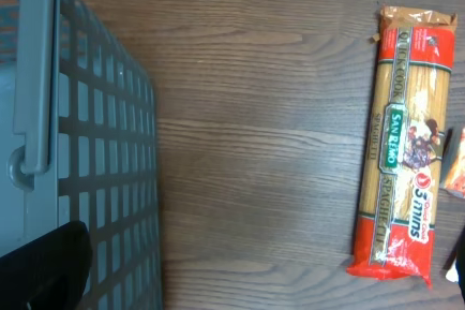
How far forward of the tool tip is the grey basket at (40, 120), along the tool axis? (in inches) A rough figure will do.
3 inches

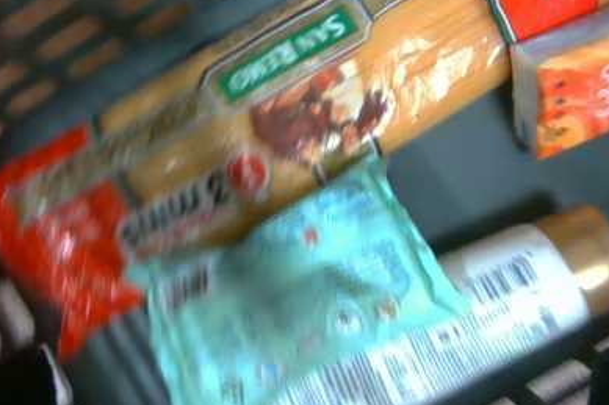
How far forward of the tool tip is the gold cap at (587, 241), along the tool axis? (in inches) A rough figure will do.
5 inches

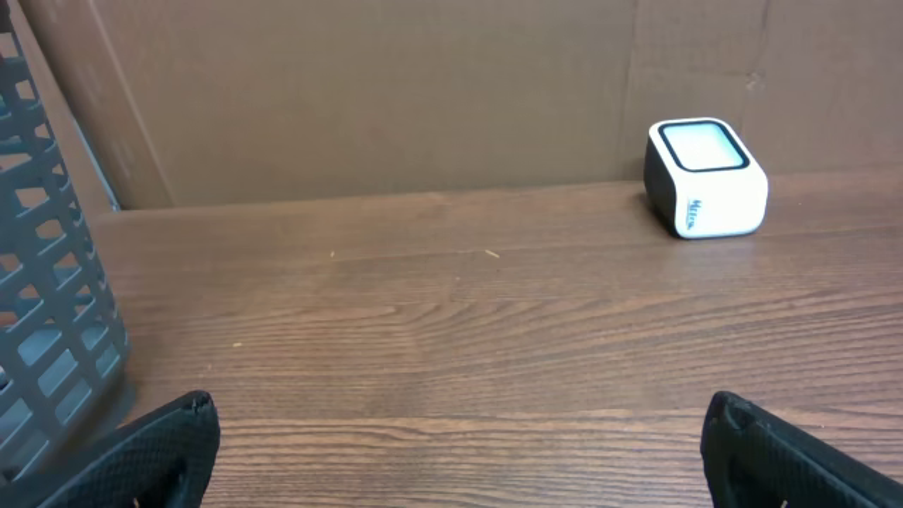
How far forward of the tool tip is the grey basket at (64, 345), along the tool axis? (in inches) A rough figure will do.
5 inches

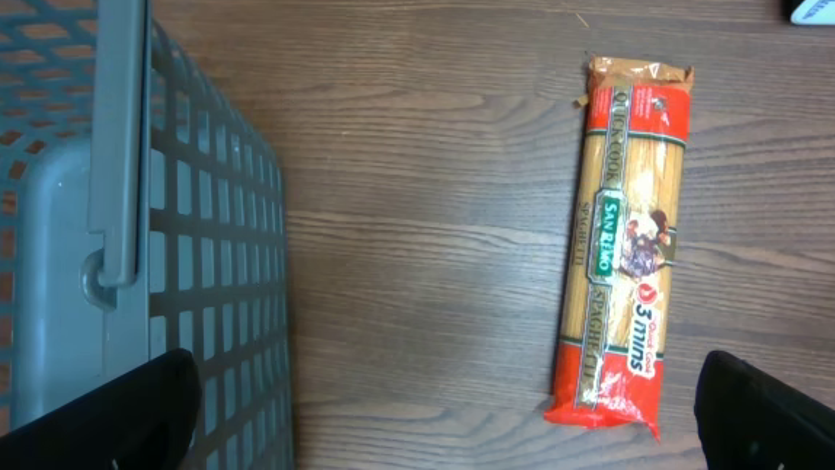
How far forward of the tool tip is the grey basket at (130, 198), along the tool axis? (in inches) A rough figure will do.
3 inches

